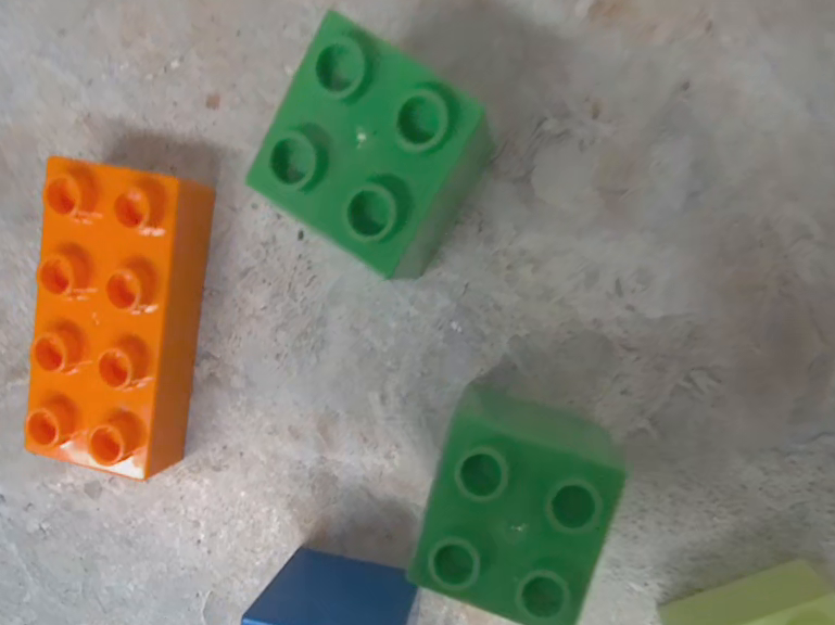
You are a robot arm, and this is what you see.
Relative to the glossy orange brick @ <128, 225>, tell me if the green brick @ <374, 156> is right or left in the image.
right
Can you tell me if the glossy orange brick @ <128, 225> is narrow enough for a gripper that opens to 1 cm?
no
